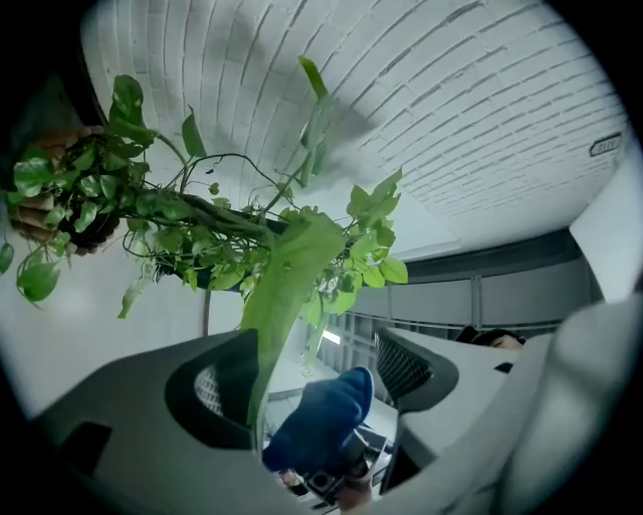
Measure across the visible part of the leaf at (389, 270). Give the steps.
True span ≈ 12.2 cm
Edges: (380, 270), (406, 270)
Span in pixels = 406 − 380 = 26 px
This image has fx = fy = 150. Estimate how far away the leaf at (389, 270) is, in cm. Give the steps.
Distance = focal length × true span / span in pixels = 150 × 12.2 / 26 = 70.4 cm
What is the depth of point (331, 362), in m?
3.650
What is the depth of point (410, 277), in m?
2.343
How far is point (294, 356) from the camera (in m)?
3.408
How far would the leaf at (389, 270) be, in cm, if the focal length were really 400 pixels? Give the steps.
Distance = focal length × true span / span in pixels = 400 × 12.2 / 26 = 187.7 cm
